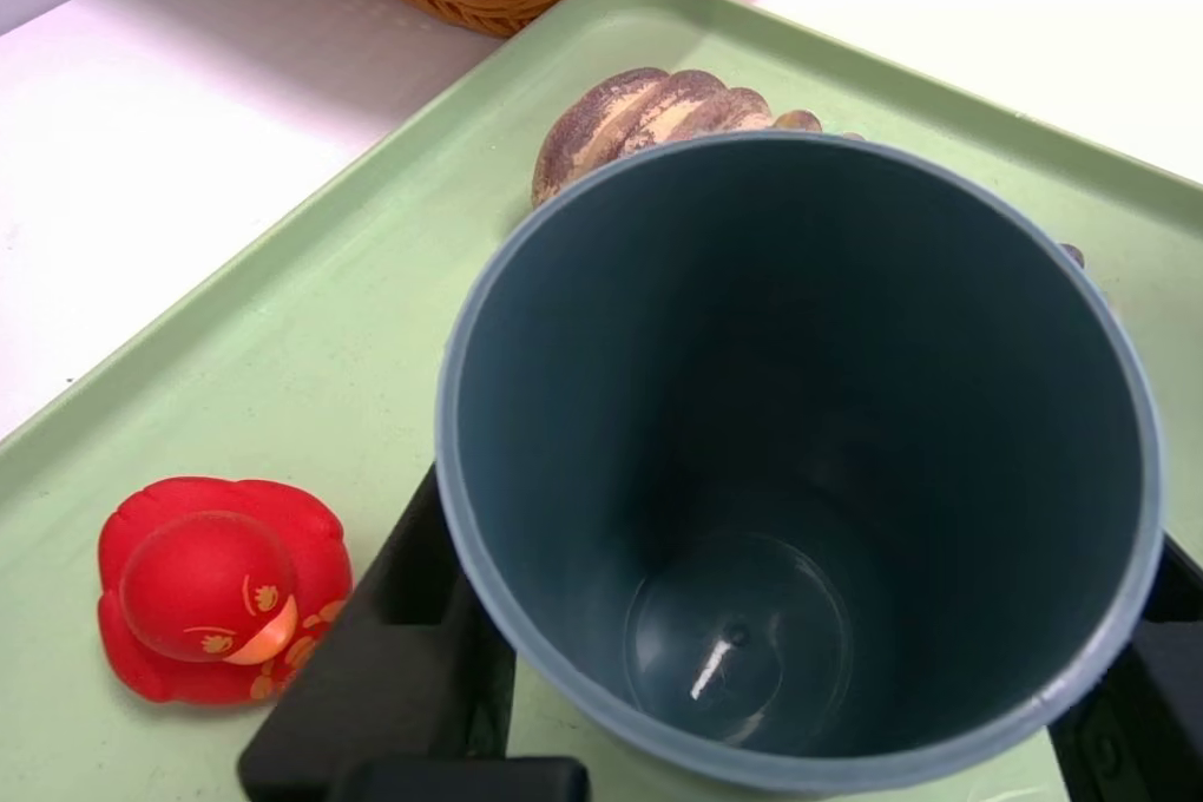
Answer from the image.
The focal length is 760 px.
Verify: width of the cup at [797, 460] > 100 mm? Format: JSON Answer: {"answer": false}
Please report the distance between the lens and the cup at [797, 460]. (in millimetres) Format: JSON Answer: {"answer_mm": 149}
Checking: how far is the roll at [646, 107] from my camera right now, in millimetres? Format: JSON Answer: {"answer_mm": 188}
Length of the straight line joining the roll at [646, 107] and the red rubber duck at [215, 591], in millimetres? Format: JSON Answer: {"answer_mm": 141}
